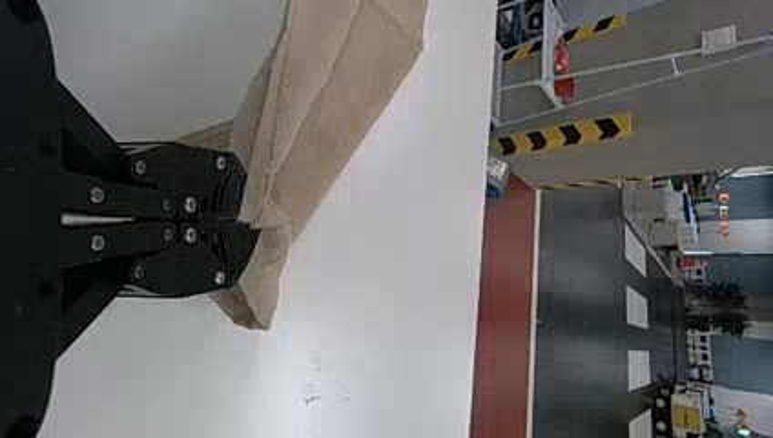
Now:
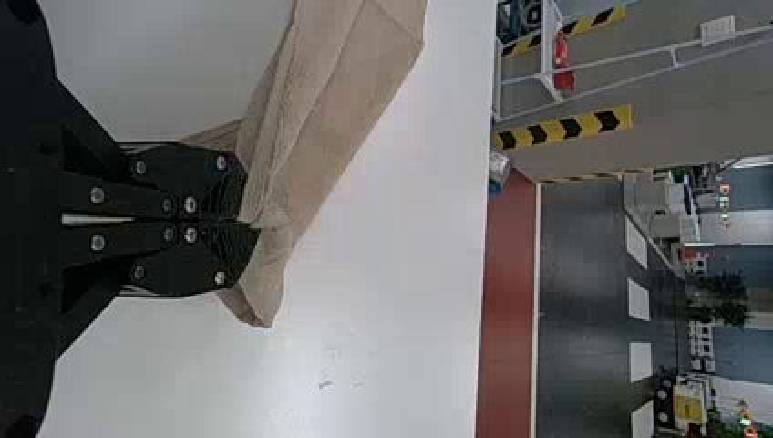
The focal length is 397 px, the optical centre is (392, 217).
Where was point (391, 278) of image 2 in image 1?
[382, 288]
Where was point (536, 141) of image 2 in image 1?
[536, 147]
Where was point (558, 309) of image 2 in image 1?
[557, 316]
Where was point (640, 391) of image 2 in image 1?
[638, 399]
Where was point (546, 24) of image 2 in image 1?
[547, 31]
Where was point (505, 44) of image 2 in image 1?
[506, 50]
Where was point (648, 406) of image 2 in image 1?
[646, 414]
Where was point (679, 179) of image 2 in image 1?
[678, 187]
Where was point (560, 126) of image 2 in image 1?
[560, 133]
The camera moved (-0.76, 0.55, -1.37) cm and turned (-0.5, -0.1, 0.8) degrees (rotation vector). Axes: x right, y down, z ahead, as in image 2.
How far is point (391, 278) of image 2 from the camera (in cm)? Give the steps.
Same point in image 1: (382, 288)
Lens distortion: small
With the camera's turn undone = (382, 288) rotated by (0.5, 0.1, -0.8) degrees = (384, 285)
Shift in x = 384 - 391 = -7 px, too small to triangulate
Depth ≈ 48.0 cm
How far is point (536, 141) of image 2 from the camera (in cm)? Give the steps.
Same point in image 1: (536, 147)
Lens distortion: small
With the camera's turn undone = (536, 147) rotated by (0.5, 0.1, -0.8) degrees = (536, 141)
Shift in x = 536 - 536 = 0 px, too small to triangulate
Depth ≈ 235.9 cm
